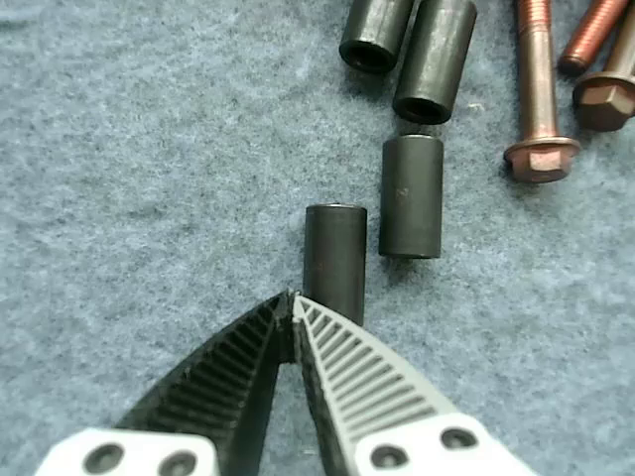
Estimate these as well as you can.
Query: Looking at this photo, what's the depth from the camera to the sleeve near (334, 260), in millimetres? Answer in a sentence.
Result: The z-distance from the camera to the sleeve near (334, 260) is 122 mm.
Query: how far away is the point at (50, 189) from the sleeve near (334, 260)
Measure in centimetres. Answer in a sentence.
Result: Taking depth into account, the sleeve near (334, 260) and the point at (50, 189) are 8.7 cm apart.
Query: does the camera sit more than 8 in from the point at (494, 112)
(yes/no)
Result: No.
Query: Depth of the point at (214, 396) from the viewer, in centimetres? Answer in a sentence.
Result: The z-distance from the camera to the point at (214, 396) is 9.0 cm.
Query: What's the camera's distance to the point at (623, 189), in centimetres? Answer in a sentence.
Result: The point at (623, 189) lies at roughly 14.3 cm from the camera.
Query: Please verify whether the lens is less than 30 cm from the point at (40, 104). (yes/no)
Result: Yes.
